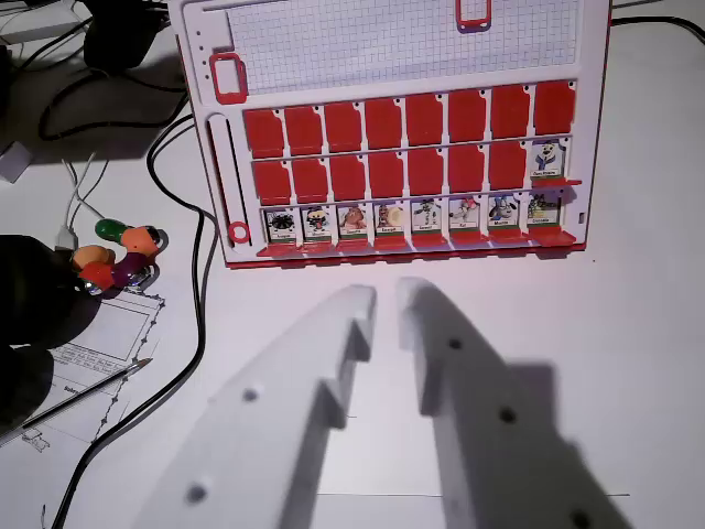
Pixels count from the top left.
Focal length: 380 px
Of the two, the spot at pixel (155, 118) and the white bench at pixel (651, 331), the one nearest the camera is the white bench at pixel (651, 331).
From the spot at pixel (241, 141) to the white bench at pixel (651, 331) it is 345 millimetres.
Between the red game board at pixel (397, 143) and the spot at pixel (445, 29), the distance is 84 millimetres.
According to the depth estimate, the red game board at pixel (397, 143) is 296 millimetres from the camera.
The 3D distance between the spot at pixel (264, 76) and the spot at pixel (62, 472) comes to 335 millimetres.
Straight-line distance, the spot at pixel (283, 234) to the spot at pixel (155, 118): 240 millimetres.
